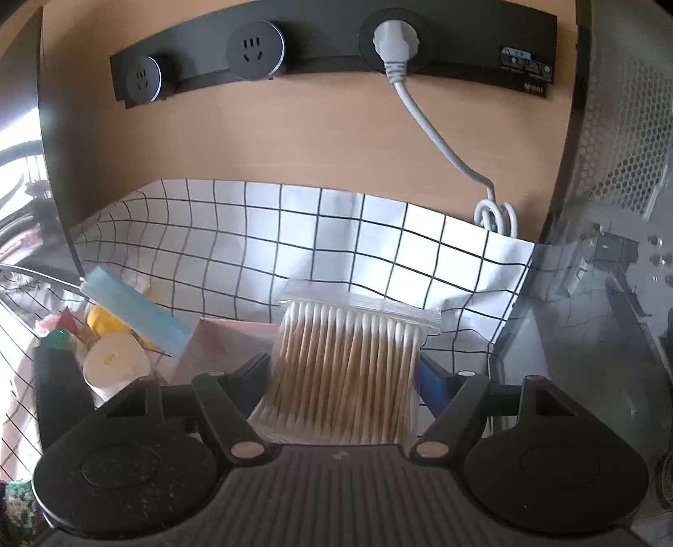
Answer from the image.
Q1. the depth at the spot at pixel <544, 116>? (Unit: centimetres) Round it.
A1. 21

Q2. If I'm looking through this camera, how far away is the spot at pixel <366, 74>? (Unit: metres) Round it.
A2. 0.23

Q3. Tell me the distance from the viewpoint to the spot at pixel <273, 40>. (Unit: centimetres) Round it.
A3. 19

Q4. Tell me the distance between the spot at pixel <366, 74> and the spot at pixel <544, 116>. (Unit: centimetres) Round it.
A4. 17

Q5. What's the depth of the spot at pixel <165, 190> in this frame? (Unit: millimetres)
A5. 361

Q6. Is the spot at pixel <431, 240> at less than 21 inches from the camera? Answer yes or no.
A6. yes

